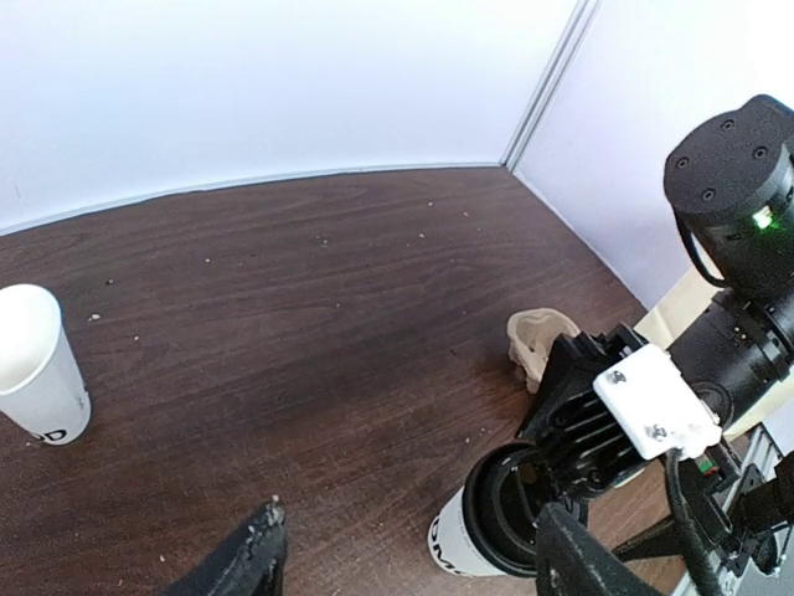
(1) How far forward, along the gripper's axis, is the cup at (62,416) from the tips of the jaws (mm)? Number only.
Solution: 110
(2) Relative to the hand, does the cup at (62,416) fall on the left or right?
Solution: left
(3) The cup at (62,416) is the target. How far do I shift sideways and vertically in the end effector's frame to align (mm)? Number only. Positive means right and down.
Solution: -256, 78
